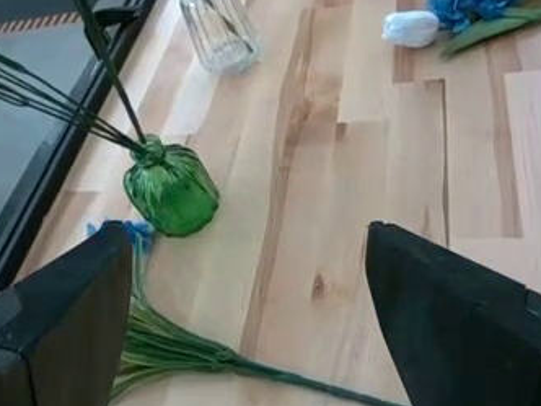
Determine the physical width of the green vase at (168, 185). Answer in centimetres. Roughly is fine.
To fit around the green vase at (168, 185), the fingers should spread 8 centimetres.
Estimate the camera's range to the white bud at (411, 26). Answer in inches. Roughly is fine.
The white bud at (411, 26) has a depth from the camera of 18 inches.
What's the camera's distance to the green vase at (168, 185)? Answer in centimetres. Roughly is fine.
The camera sees the green vase at (168, 185) at a depth of 41 centimetres.
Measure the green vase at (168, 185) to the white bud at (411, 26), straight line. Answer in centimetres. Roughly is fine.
The estimated distance from the white bud at (411, 26) to the green vase at (168, 185) is 26 centimetres.
